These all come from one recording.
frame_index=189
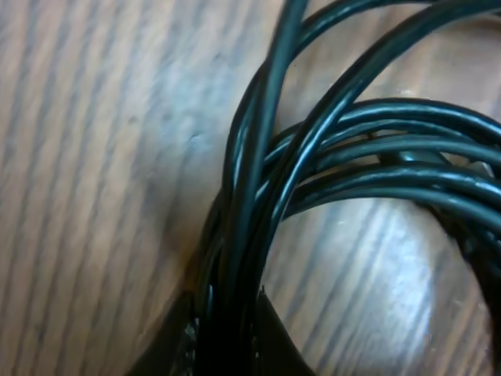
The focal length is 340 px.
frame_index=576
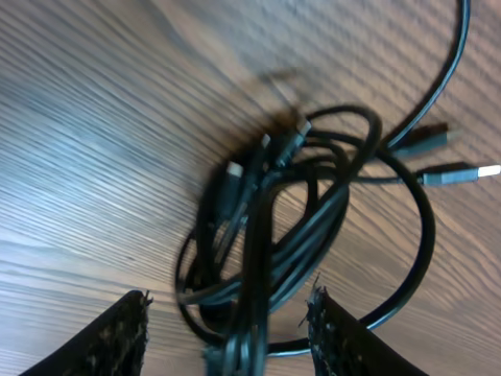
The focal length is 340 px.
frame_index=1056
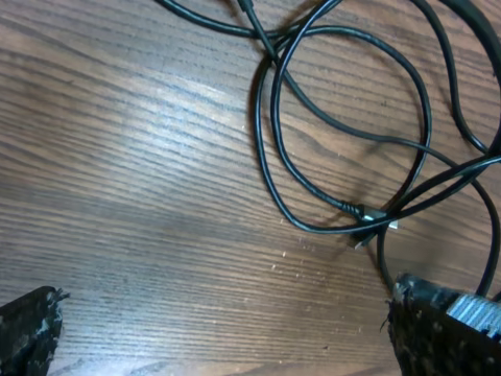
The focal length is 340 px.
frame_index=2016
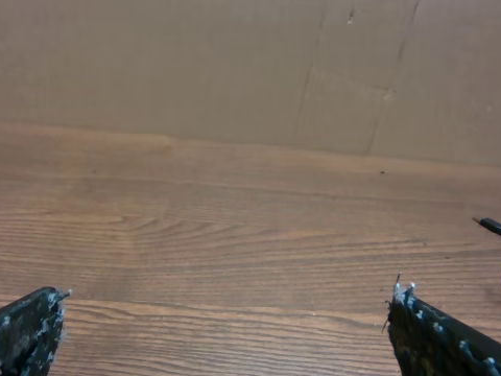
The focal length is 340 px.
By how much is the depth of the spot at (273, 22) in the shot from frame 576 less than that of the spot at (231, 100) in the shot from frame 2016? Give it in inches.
16.8 in

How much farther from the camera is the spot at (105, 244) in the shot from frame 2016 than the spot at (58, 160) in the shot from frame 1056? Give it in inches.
7.1 in

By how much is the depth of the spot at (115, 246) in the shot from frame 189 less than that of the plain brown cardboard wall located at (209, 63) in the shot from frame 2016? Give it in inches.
18.1 in

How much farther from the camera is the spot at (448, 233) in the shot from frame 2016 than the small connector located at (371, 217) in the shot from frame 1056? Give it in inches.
8.4 in

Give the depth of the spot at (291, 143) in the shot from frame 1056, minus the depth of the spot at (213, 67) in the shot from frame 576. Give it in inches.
1.7 in

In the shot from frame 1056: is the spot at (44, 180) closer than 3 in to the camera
nope

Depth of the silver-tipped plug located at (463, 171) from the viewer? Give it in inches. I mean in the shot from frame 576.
about 9.6 in

